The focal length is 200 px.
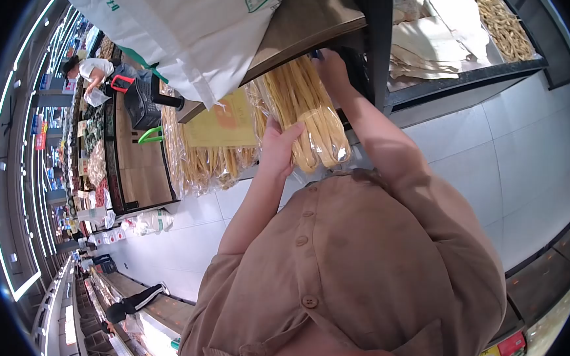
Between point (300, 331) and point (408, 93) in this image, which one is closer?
point (300, 331)

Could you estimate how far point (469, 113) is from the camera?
0.882 metres

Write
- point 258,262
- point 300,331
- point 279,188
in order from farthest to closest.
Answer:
point 279,188
point 258,262
point 300,331

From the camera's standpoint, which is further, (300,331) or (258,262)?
(258,262)

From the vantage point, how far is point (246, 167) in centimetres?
51.1

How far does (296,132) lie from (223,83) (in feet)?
0.682

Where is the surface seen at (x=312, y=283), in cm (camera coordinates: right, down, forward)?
(2.8, 10.9, 18.8)

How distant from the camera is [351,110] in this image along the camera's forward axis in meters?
0.358

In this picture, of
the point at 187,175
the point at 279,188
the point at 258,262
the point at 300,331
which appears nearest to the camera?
the point at 300,331

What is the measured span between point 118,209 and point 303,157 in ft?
6.487

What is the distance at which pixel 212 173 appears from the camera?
544mm

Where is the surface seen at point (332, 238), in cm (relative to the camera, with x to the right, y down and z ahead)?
(5.5, 7.1, 22.4)

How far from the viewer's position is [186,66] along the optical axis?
12.6cm

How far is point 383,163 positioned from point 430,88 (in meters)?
0.267

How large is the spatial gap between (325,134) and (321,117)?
31mm

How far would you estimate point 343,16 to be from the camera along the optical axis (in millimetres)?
115

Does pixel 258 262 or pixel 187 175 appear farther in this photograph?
pixel 187 175

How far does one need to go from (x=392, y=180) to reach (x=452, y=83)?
1.109 feet

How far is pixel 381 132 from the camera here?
31.6 centimetres

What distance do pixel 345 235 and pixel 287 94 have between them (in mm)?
270

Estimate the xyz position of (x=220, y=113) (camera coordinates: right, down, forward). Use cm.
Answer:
(-9.7, -9.6, 28.0)

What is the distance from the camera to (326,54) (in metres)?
0.376

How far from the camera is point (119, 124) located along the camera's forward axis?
5.344 feet
